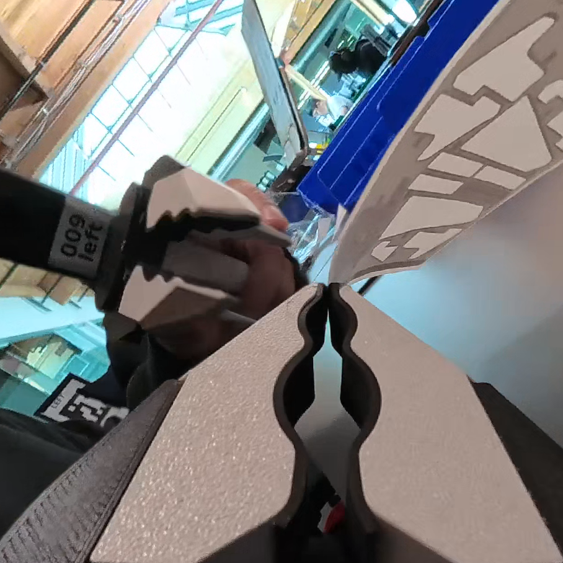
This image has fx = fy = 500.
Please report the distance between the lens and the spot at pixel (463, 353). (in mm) The camera is 254 millimetres from the spot at pixel (463, 353).
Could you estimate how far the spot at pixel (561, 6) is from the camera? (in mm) About 105 millimetres from the camera.
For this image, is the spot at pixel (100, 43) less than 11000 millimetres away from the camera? yes
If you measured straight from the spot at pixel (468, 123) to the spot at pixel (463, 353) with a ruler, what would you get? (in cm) Approximately 16.2 centimetres.
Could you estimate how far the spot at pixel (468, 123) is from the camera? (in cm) It's 12.2 centimetres away.
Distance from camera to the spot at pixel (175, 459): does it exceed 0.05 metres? yes
